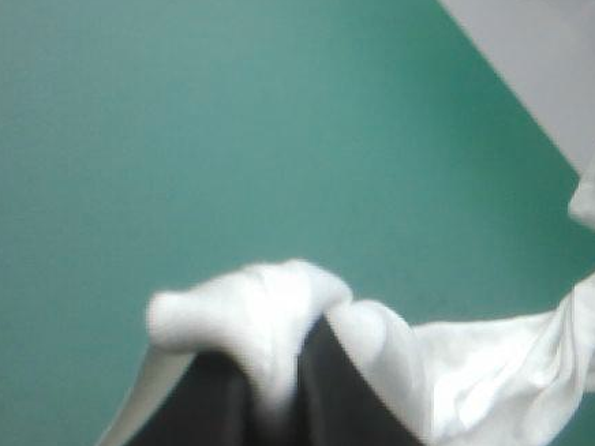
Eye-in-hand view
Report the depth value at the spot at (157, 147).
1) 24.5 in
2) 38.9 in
1
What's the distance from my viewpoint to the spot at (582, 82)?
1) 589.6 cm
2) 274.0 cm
2
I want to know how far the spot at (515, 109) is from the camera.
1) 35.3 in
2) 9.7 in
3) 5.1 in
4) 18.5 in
1
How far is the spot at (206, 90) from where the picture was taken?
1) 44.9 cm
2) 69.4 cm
2
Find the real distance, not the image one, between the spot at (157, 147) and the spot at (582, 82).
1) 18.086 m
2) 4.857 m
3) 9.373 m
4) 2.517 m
4
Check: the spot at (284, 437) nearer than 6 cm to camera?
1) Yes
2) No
2
